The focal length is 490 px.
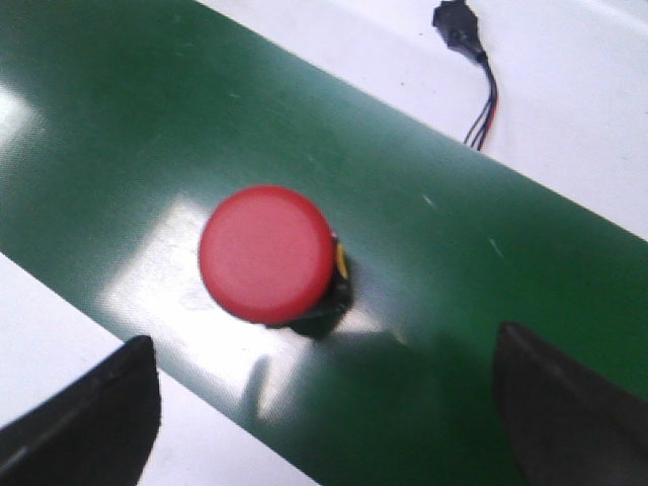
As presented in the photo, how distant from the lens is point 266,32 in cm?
31.3

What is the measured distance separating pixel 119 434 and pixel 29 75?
20.6 cm

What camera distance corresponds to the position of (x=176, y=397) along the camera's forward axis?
0.263 m

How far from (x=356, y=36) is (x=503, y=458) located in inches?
9.52

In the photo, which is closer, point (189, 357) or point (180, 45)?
point (189, 357)

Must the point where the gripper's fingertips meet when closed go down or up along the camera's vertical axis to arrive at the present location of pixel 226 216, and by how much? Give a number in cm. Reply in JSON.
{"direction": "up", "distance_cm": 3.6}

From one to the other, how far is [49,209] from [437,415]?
7.24 inches

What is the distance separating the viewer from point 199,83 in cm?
22.8

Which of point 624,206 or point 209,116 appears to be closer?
point 209,116

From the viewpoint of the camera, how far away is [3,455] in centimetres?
7.0

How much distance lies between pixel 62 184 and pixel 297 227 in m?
0.150

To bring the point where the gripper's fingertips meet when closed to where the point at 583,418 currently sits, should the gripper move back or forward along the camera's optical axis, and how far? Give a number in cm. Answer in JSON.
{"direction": "back", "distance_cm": 3.7}

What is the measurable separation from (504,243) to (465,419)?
70 millimetres

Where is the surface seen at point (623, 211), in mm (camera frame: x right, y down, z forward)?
(160, -12, 270)

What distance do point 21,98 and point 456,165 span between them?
0.658 ft

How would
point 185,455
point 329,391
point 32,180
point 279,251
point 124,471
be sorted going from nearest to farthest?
1. point 124,471
2. point 279,251
3. point 329,391
4. point 32,180
5. point 185,455

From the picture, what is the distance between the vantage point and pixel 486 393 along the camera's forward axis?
0.189 m

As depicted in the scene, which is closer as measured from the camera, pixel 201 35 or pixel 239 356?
pixel 239 356

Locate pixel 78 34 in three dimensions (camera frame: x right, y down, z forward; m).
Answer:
(-0.118, -0.094, 0.238)

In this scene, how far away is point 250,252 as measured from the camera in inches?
4.71

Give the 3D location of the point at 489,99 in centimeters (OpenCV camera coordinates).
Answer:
(9.4, -7.6, 28.7)

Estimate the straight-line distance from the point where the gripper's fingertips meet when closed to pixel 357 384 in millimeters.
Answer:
82

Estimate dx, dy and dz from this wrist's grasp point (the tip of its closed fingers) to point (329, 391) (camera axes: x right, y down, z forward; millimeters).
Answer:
(0, 30, 77)

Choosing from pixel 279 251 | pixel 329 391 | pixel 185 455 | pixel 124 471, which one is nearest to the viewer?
pixel 124 471

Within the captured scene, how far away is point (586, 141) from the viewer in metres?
0.280

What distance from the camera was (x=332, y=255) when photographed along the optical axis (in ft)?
0.398

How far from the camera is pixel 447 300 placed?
0.651ft
